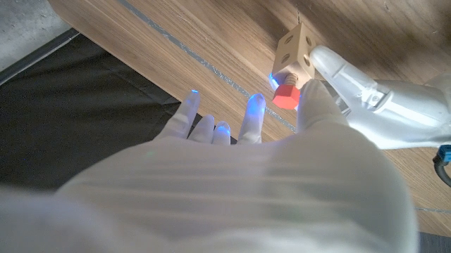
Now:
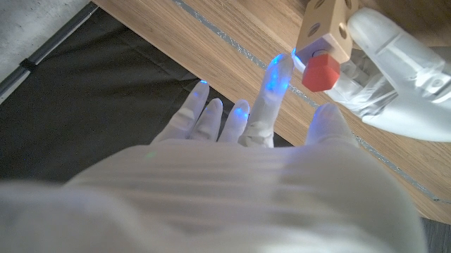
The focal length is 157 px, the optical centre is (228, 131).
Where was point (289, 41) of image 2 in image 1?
[264, 70]
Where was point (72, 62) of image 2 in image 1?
[43, 84]
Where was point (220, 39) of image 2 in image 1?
[204, 67]
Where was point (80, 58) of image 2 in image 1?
[54, 81]
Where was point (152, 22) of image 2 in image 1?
[137, 50]
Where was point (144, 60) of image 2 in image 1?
[125, 84]
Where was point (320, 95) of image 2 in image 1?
[291, 116]
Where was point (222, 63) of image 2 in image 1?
[204, 88]
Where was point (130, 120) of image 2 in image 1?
[106, 144]
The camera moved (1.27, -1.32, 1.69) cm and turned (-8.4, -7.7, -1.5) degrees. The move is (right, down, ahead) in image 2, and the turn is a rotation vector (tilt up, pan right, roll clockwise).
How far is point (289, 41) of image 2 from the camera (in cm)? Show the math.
In image 1: (264, 70)
Lens distortion: small, but non-square pixels can throw off triangulation
Depth by eye ≈ 28.2 cm
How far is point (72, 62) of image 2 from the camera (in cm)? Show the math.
In image 1: (43, 84)
Lens distortion: small
With the camera's turn undone = (43, 84) rotated by (8.4, 7.7, 1.5) degrees = (80, 62)
Disparity in x = 80 - 72 = 8 px, too small to triangulate
Depth by eye ≈ 49.5 cm
